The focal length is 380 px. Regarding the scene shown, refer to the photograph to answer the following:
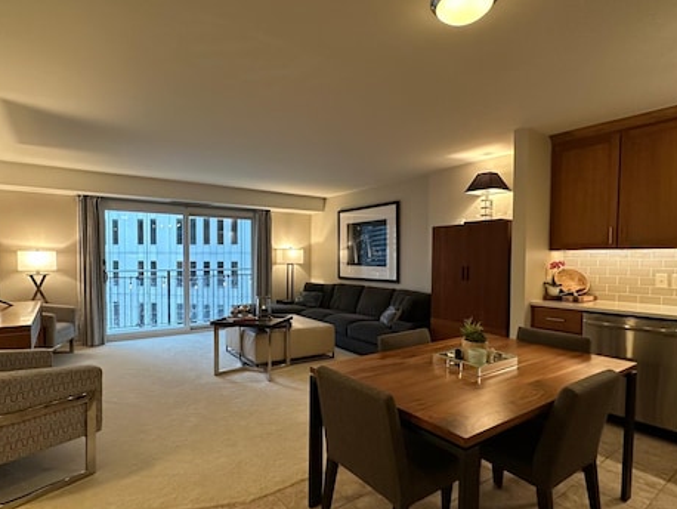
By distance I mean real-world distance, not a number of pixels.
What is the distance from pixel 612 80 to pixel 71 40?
327 centimetres

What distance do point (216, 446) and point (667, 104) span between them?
412 cm

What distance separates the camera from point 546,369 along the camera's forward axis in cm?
196

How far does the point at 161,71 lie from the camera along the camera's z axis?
2402 mm

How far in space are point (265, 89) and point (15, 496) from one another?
2.86 meters

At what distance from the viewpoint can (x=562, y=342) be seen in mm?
2462

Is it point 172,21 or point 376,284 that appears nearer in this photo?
point 172,21

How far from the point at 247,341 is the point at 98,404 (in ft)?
7.35

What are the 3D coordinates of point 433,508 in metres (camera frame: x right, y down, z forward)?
(0.50, 1.36, 2.00)

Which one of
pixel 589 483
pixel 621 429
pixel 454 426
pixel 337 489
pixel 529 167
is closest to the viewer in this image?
pixel 454 426

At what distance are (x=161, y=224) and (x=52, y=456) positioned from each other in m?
4.46

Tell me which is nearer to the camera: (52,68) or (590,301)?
(52,68)

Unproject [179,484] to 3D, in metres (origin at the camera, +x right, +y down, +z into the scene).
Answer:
(-0.93, 1.34, 2.10)

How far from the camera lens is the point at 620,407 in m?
2.99

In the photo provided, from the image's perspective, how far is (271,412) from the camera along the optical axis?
312cm

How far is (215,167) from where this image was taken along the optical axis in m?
4.90

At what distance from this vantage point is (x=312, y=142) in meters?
3.93

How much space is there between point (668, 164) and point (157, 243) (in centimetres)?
640

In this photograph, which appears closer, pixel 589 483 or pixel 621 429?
pixel 589 483

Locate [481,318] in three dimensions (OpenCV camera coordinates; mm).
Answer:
(1414, 660, 3890)

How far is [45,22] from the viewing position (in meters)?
1.89

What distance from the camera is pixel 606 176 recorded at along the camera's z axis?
3.39 meters

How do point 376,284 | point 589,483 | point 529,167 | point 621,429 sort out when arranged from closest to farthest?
point 589,483 < point 621,429 < point 529,167 < point 376,284
